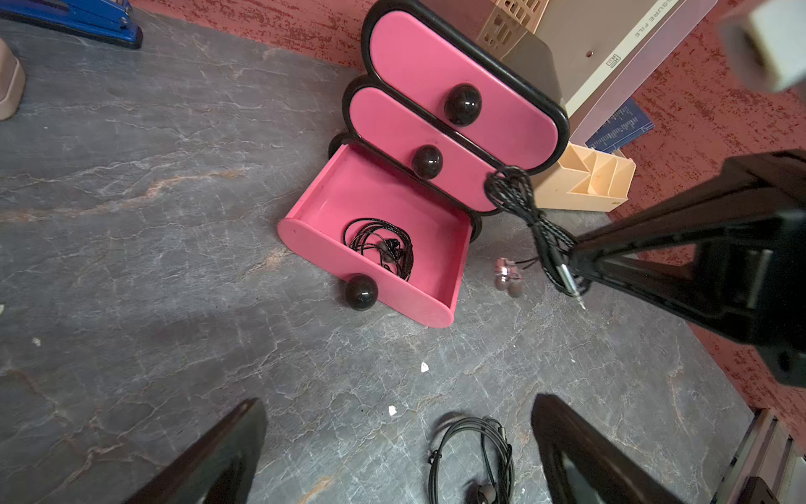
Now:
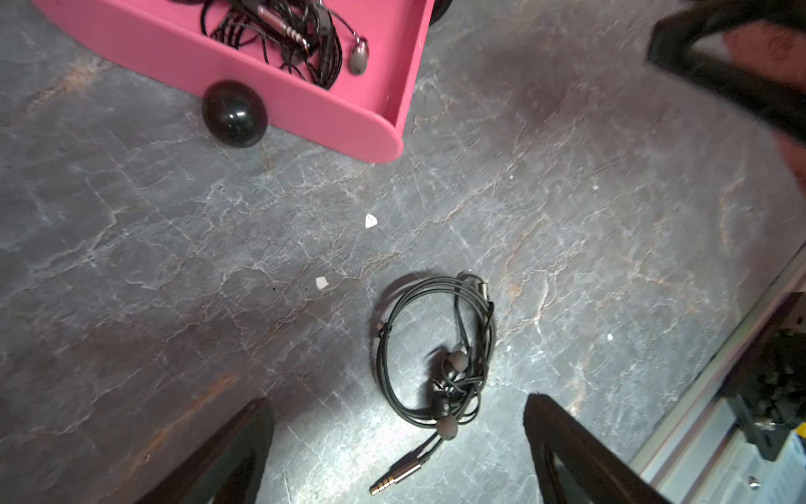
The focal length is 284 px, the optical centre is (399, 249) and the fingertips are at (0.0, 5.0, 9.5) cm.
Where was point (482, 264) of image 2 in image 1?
[499, 412]
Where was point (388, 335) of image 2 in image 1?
[438, 462]
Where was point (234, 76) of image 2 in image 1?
[364, 271]
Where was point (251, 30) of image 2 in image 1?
[368, 242]
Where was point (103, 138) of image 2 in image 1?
[279, 294]
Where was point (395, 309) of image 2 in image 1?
[443, 440]
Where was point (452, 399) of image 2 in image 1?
out of view
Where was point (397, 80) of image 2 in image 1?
[448, 278]
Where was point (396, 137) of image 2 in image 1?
[451, 315]
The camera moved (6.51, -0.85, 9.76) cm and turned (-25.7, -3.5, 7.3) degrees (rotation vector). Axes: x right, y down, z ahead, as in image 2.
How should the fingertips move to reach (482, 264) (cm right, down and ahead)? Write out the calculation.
Match in image 1: (499, 412)
Lens distortion: small
Corrected for the turn = (499, 412) rotated by (25.7, 3.5, -7.3) degrees = (516, 259)
Shift in x = 516 - 482 = 34 px
Pixels from centre = 516 - 399 = 117 px
Depth = (focal length * move right - pixels from centre * move ahead) / shift = (284 * 6.51 - 117 * 9.76) / 34 = (1848.84 - 1141.92) / 34 = 706.92 / 34 = 20.8 cm
Right of the camera = (x - centre x) * depth / focal length = (482 - 399) * 20.8 / 284 = 6.1 cm
Down from the camera = (y - centre y) * depth / focal length = (264 - 249) * 20.8 / 284 = 1.1 cm
Offset = (right, down, depth) - fingertips = (6.1, 1.1, 20.8) - (0.0, 5.0, 9.5) = (6.1, -3.9, 11.3) cm
Between the fingers? no
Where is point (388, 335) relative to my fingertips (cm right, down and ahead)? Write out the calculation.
Match in image 1: (438, 462)
Lens distortion: small
Corrected for the turn = (438, 462) rotated by (25.7, 3.5, -7.3) degrees = (462, 300)
Shift in x = 462 - 388 = 74 px
Pixels from centre = 462 - 399 = 63 px
Depth = (focal length * move right - pixels from centre * move ahead) / shift = (284 * 6.51 - 63 * 9.76) / 74 = (1848.84 - 614.88) / 74 = 1233.96 / 74 = 16.7 cm
Right of the camera: about -0.7 cm
Down from the camera: about 4.8 cm
Offset = (right, down, depth) - fingertips = (-0.7, 4.8, 16.7) - (0.0, 5.0, 9.5) = (-0.7, -0.2, 7.2) cm
Between the fingers? no
